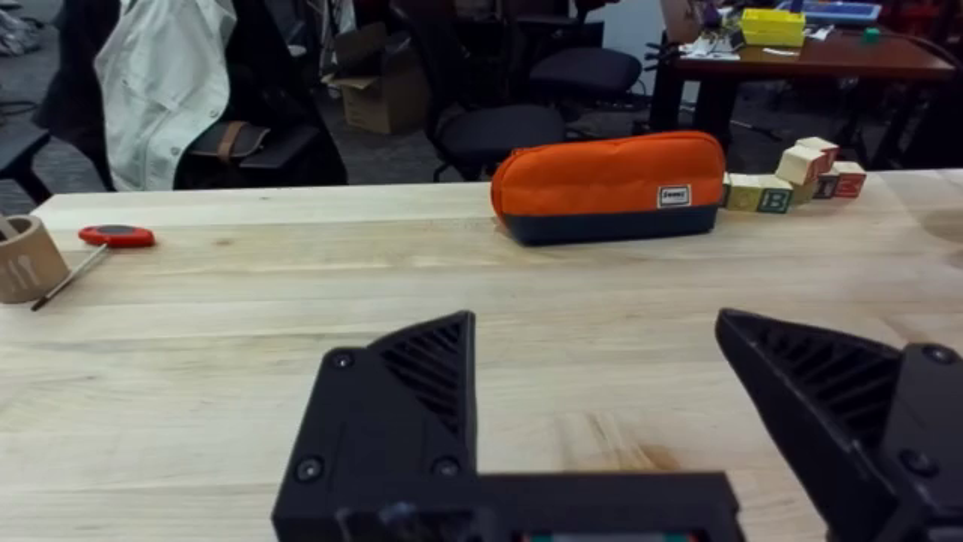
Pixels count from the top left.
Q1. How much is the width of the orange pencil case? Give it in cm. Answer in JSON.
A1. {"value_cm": 9.8}

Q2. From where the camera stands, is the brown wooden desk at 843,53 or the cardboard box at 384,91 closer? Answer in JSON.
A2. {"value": "brown wooden desk"}

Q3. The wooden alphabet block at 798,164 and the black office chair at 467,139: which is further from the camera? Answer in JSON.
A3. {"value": "black office chair"}

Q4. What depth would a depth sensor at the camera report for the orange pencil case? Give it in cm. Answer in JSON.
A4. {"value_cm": 53.4}

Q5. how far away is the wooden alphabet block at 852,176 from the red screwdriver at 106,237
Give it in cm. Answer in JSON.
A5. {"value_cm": 79.7}

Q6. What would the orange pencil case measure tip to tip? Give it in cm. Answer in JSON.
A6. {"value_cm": 23.3}

